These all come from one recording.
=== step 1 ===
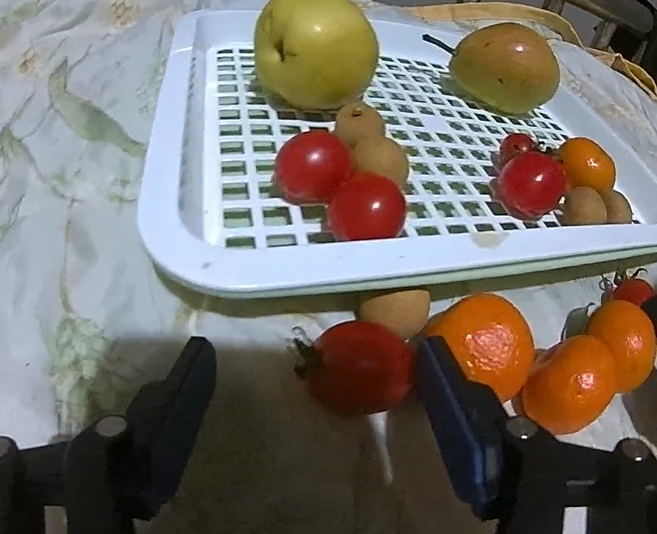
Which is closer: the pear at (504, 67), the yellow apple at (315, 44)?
The yellow apple
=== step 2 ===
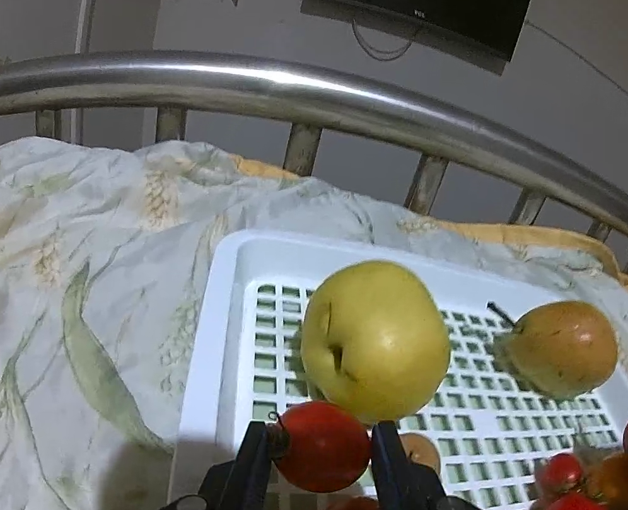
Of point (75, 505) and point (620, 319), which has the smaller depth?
Point (75, 505)
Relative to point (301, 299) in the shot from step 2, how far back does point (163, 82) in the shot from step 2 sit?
7.7 cm
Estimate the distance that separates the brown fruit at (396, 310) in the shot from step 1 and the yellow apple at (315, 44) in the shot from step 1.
12.8 cm
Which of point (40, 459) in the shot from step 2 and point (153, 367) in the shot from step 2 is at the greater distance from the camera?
Point (153, 367) in the shot from step 2
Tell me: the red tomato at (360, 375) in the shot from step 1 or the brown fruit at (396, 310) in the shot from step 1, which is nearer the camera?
The red tomato
